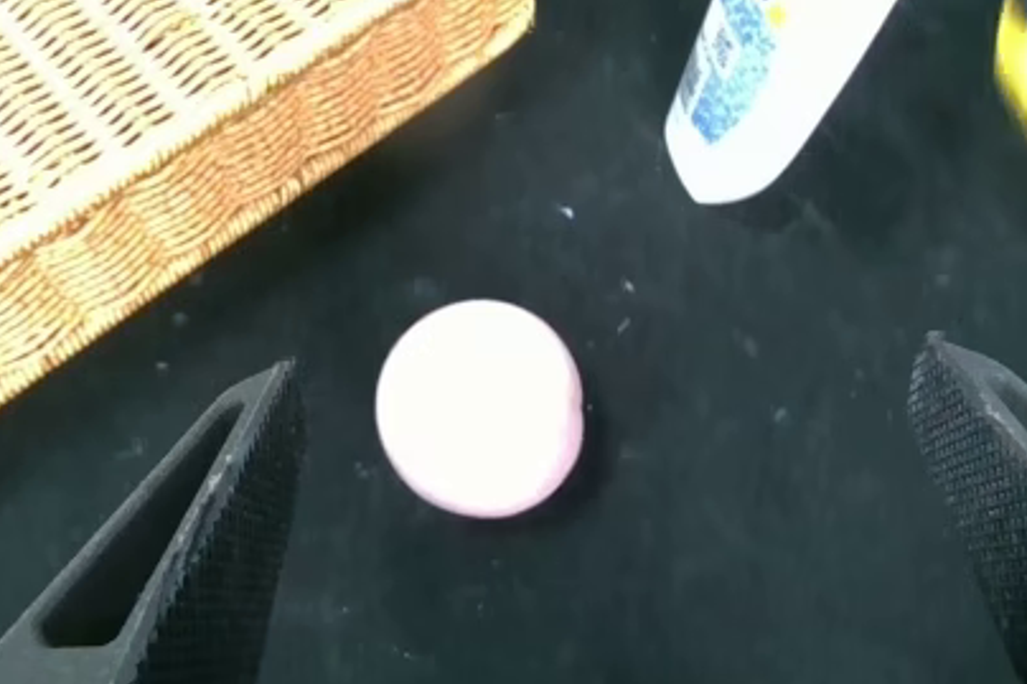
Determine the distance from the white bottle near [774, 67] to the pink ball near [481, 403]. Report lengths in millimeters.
134
